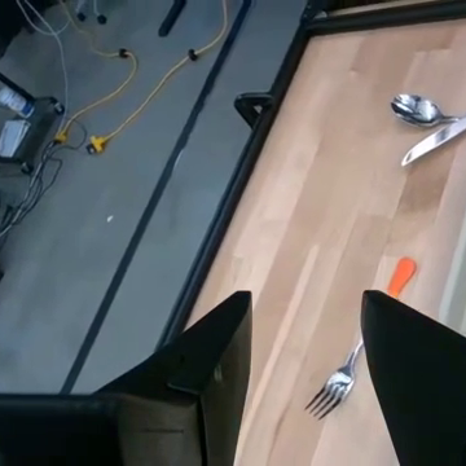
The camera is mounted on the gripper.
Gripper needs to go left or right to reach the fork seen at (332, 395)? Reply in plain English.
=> In the photo, the fork seen at (332, 395) is found to the right of the gripper.
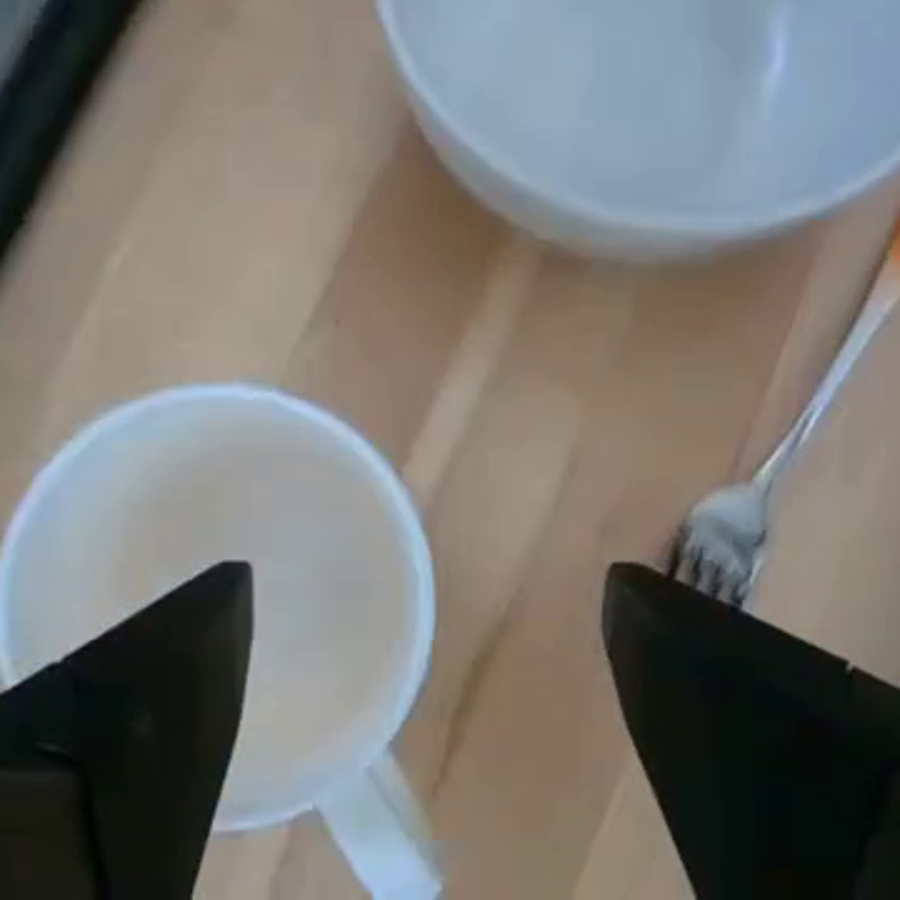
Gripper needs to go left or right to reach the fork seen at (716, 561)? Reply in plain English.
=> In the photo, the fork seen at (716, 561) is found to the right of the gripper.
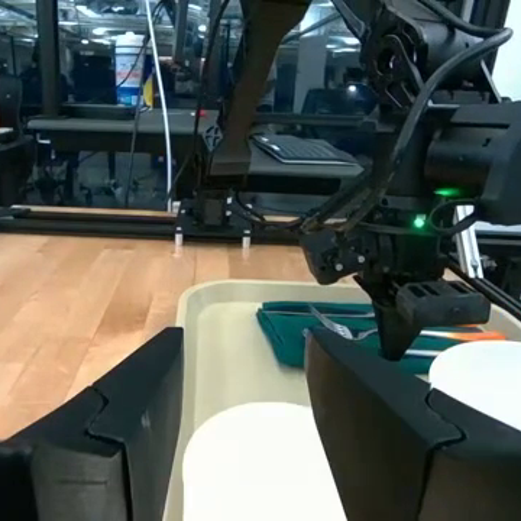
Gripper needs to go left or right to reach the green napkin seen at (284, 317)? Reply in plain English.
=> In the photo, the green napkin seen at (284, 317) is found to the right of the gripper.
